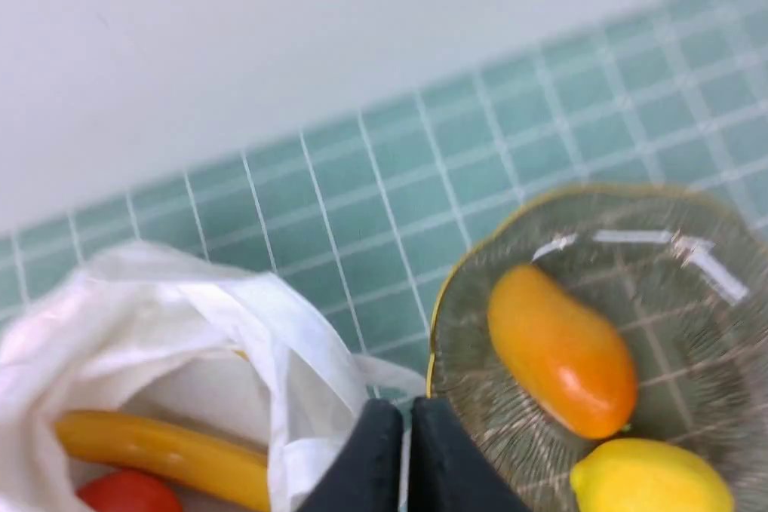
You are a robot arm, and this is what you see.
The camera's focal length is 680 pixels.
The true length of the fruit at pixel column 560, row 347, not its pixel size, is 11.5 cm.
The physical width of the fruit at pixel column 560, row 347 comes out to 6.5 cm.
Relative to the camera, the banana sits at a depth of 41.5 cm.
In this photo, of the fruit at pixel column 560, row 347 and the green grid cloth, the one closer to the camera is the fruit.
